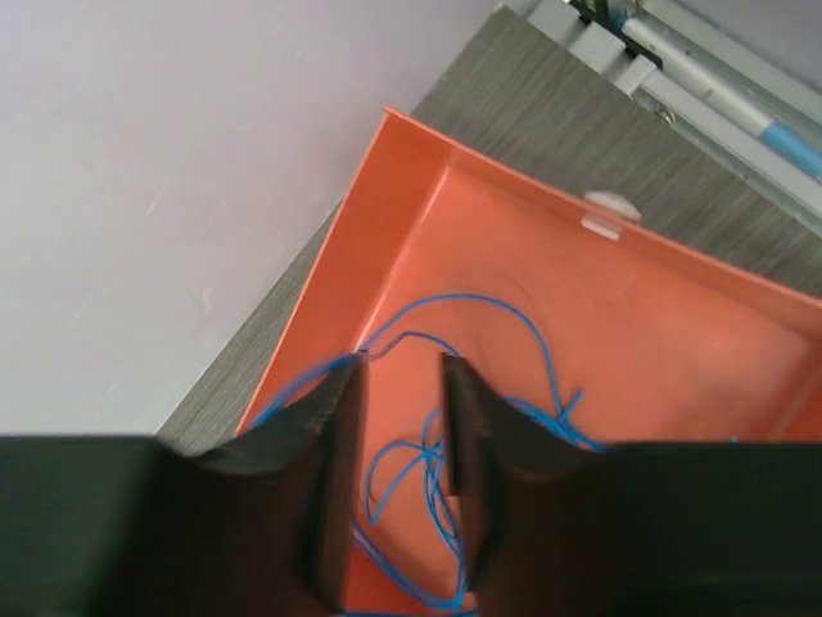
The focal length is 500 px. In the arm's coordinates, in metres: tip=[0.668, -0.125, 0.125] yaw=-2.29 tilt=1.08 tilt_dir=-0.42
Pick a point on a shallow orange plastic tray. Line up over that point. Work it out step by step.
Shallow orange plastic tray: pixel (681, 346)
Spot straight below the gripper: (503, 370)
Gap right in the picture: about 0.073 m
Gap up in the picture: about 0.011 m
Picture right, in the arm's axes = (cos(yaw), sin(yaw)) = (cos(-2.29), sin(-2.29)) = (-0.659, -0.752)
Picture up, in the arm's axes = (-sin(yaw), cos(yaw)) = (0.752, -0.659)
Move = gap right * picture right + gap up * picture up = 0.073 * (-0.659, -0.752) + 0.011 * (0.752, -0.659) = (-0.040, -0.062) m
Target = tip + move = (0.668, -0.125) + (-0.040, -0.062) = (0.628, -0.187) m
Length of the move = sqrt((-0.040)^2 + (-0.062)^2) = 0.074 m
Lined up to begin with (within 0.02 m)? 0.074 >= 0.02, so no
